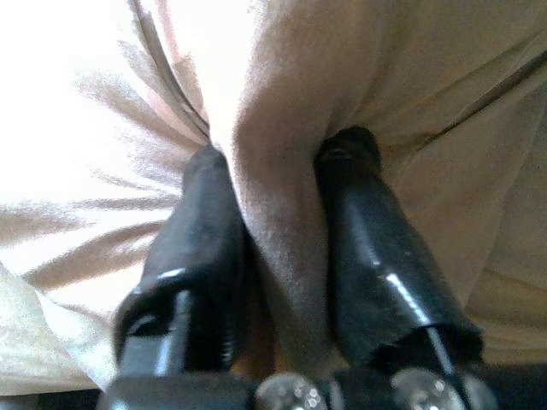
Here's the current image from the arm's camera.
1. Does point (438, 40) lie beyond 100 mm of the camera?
No
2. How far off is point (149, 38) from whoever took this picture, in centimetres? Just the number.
8.3
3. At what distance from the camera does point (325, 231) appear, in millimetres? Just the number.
61
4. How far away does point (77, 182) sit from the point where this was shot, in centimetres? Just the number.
9.7
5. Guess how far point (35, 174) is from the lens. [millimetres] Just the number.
100
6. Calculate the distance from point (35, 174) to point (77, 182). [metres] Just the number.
0.015
